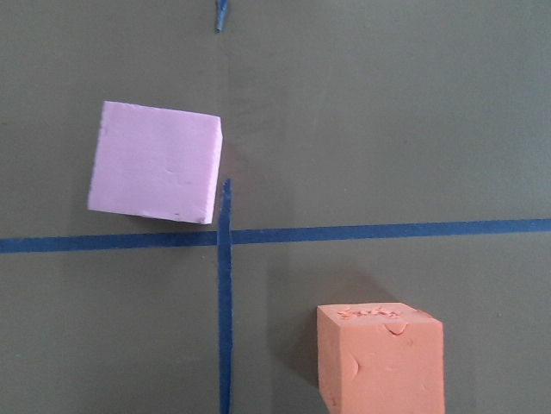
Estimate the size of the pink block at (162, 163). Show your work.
Physical size ≈ 6.4 cm
Edges: (95, 155), (217, 170)
Size in pixels = sqrt((217 - 95)^2 + (170 - 155)^2) = 123 px
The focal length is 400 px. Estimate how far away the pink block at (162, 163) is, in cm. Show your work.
Depth = focal length * physical size / size in pixels = 400 * 6.4 / 123 = 20.8 cm
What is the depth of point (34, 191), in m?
0.263
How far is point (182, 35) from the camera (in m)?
0.277
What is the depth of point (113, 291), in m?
0.267
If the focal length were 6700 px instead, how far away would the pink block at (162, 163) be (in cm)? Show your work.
Depth = focal length * physical size / size in pixels = 6700 * 6.4 / 123 = 348.6 cm
